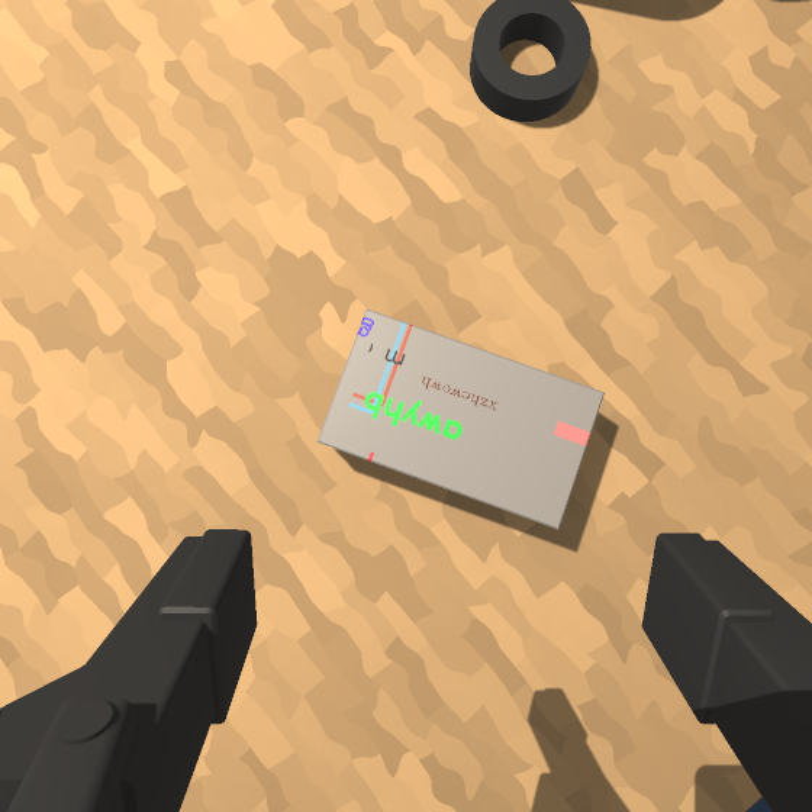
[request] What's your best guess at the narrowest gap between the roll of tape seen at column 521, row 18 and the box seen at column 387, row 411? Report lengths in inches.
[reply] about 4.9 inches
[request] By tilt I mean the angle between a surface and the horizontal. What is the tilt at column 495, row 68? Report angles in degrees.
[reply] about 0°
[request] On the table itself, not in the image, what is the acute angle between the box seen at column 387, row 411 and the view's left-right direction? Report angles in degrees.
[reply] about 20°
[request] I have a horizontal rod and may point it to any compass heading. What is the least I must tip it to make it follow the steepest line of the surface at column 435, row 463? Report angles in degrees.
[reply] about 0°
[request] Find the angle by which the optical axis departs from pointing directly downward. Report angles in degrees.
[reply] about 5°
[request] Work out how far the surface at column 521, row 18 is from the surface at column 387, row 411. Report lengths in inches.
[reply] about 8.1 inches
